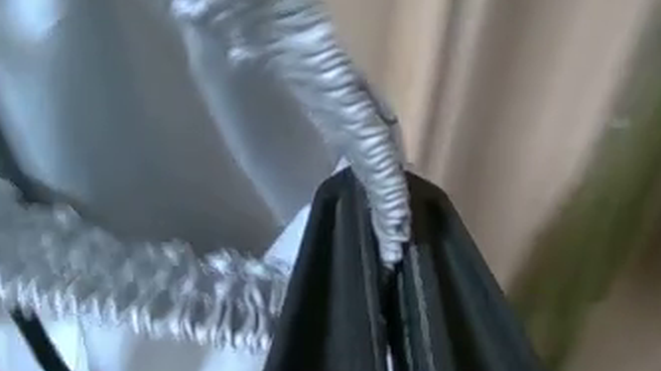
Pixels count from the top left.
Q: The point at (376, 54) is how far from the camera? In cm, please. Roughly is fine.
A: 80 centimeters
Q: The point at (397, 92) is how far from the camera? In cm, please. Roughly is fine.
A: 81 centimeters
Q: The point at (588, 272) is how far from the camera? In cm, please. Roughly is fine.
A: 86 centimeters
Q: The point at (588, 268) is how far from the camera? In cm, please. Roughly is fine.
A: 85 centimeters
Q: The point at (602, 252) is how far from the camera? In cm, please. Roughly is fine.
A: 82 centimeters
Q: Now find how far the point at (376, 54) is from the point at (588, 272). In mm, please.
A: 404 millimeters
